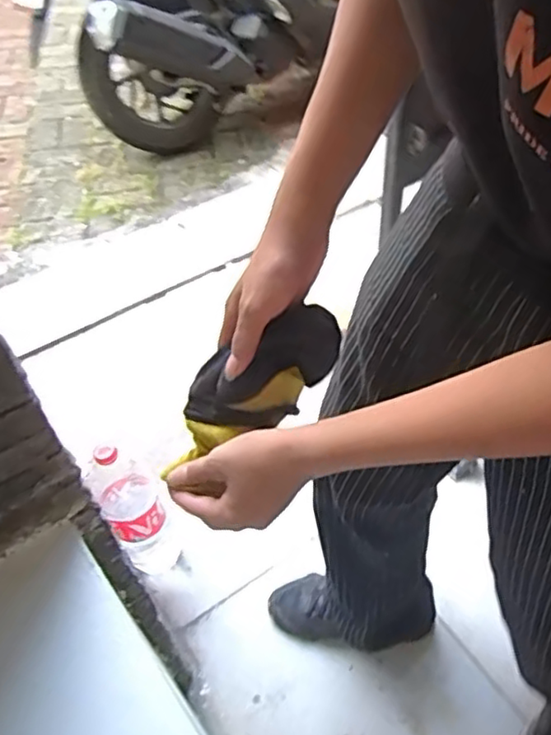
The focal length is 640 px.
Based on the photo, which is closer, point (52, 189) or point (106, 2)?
point (106, 2)

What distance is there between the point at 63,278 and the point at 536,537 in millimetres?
1647

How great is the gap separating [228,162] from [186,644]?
172.6cm

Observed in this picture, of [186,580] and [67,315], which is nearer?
[186,580]

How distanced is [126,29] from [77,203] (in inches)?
22.56

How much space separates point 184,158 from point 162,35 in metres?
0.418

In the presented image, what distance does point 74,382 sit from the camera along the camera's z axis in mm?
1654

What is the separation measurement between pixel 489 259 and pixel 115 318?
1.393 m

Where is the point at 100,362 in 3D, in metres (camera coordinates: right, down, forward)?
(-0.431, -0.010, 1.688)

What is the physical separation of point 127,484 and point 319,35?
186.8 cm

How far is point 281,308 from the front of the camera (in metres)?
0.479

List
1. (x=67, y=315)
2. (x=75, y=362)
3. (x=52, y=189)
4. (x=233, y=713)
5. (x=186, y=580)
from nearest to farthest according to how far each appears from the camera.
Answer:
(x=233, y=713)
(x=186, y=580)
(x=75, y=362)
(x=67, y=315)
(x=52, y=189)

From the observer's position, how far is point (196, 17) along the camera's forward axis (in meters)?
2.095

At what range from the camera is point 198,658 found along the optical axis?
1.025 meters

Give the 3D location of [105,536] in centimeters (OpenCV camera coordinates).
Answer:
(-15.2, 15.5, 60.6)

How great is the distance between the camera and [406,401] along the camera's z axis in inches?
16.53

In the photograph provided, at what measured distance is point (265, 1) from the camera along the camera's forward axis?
84.50 inches

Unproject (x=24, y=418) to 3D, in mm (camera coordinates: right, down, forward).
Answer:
(-163, 35, 449)

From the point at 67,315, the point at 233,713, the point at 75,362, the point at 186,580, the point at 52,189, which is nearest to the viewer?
the point at 233,713

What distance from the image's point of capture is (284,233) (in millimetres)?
458

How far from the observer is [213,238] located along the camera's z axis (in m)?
2.099

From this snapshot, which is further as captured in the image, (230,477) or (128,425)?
(128,425)

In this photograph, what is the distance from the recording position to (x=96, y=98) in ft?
7.274
